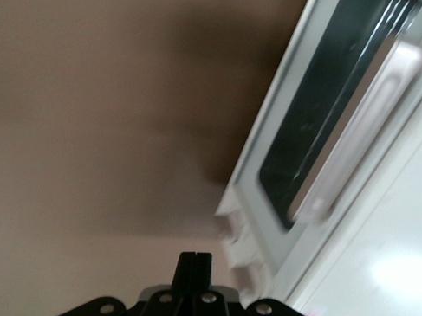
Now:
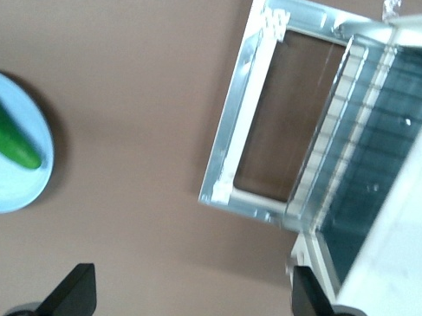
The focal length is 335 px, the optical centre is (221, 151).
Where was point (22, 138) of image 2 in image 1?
out of view
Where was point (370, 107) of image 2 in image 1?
[316, 30]
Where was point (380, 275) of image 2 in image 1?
[354, 250]
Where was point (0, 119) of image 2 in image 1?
out of view
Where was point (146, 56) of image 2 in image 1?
out of view
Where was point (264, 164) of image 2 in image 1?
[181, 106]
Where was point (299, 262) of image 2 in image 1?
[231, 220]
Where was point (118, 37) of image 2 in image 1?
out of view
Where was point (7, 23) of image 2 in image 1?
out of view
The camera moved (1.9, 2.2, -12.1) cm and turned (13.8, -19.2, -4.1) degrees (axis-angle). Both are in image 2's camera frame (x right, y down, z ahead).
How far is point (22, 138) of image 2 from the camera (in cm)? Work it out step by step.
In image 1: out of view, so can't triangulate
Depth by eye ≈ 47.5 cm
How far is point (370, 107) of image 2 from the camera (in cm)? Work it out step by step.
In image 1: (316, 30)
Lens distortion: small
Corrected for the turn = (316, 30) rotated by (-13.8, 19.2, 4.1) degrees = (453, 115)
Disparity in x = 453 - 370 = 83 px
Pixels from centre = 453 - 221 = 232 px
Depth = (focal length × move right - pixels from centre × move ahead) / disparity = (335 × 1.9 - 232 × (-12.1)) / 83 = (636.5 - (-2807.2)) / 83 = 3443.7 / 83 = 41.5 cm
